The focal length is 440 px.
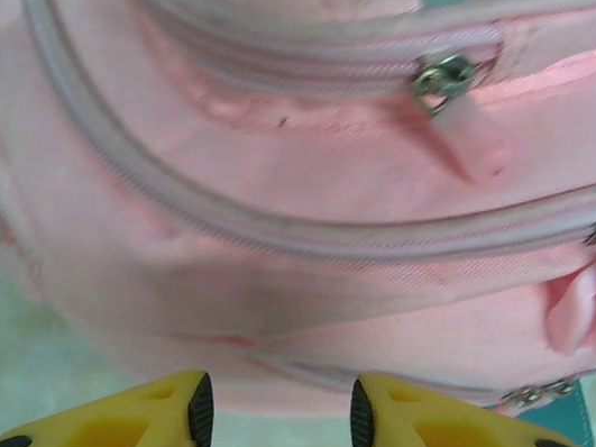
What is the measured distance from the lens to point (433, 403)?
0.250ft

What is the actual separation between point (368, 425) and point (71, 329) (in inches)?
7.15

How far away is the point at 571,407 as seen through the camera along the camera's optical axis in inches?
8.38

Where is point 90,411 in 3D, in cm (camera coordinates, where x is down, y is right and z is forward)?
(3.1, -3.4, 7.0)

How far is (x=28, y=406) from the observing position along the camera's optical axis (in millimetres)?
194

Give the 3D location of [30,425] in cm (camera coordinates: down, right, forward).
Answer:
(3.2, -4.2, 6.6)

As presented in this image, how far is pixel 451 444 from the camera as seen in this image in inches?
2.87

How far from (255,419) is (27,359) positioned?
11.2cm

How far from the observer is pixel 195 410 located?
7.8 centimetres

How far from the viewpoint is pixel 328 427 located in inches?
8.22

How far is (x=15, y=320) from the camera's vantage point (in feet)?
0.683

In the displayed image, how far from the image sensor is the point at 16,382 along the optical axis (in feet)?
0.646

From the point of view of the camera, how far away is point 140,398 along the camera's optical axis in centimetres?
7.5

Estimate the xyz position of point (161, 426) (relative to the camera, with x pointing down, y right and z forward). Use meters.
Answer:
(0.031, -0.021, 0.067)
